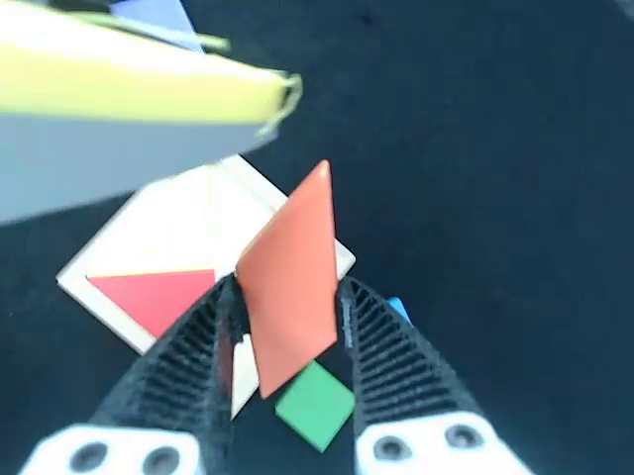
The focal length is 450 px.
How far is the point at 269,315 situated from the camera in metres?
0.135

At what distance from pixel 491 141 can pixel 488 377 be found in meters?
0.161

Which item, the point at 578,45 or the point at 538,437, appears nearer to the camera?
the point at 538,437

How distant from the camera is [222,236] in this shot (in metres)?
0.265

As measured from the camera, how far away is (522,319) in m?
0.301

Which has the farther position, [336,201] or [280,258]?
[336,201]

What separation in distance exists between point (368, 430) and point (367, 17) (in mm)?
293

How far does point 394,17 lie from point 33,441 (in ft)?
1.103

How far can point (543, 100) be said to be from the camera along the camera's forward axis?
329 mm

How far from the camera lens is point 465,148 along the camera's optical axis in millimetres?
309

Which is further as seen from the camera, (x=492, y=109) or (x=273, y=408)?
(x=492, y=109)

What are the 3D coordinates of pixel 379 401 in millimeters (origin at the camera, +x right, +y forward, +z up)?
(10, 86, -31)

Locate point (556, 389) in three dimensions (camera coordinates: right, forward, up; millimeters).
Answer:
(154, 300, -102)

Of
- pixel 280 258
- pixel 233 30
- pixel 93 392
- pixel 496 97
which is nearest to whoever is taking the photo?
pixel 280 258

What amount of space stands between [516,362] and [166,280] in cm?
22.7

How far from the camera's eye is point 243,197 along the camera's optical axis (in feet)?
0.887

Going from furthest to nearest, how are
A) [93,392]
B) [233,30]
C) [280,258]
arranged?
[233,30] → [93,392] → [280,258]

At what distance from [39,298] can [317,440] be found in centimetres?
17.2

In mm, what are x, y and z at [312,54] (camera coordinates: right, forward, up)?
(-9, 292, 120)

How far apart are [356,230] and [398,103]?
9.3 centimetres

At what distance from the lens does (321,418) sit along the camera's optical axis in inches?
10.16

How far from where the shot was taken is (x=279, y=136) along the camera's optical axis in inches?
11.06

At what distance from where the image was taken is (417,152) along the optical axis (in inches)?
11.84
